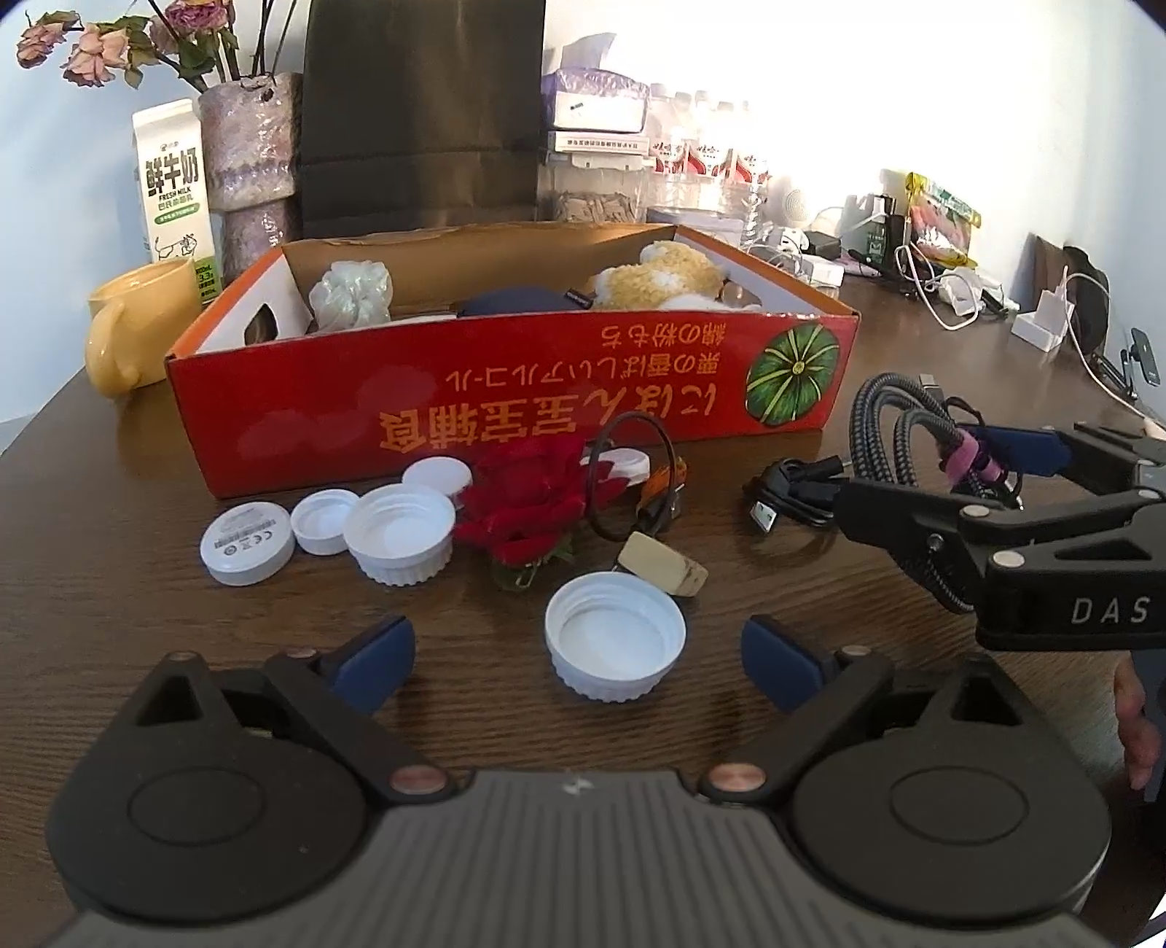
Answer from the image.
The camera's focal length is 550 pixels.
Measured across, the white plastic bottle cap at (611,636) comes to 4.1 centimetres.
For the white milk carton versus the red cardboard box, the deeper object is the white milk carton.
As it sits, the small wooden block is 2.6 centimetres tall.
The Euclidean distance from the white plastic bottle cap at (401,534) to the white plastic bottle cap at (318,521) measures 4.1 centimetres.
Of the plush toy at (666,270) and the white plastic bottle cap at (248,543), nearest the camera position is the white plastic bottle cap.
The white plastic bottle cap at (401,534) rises 1.8 centimetres from the table.
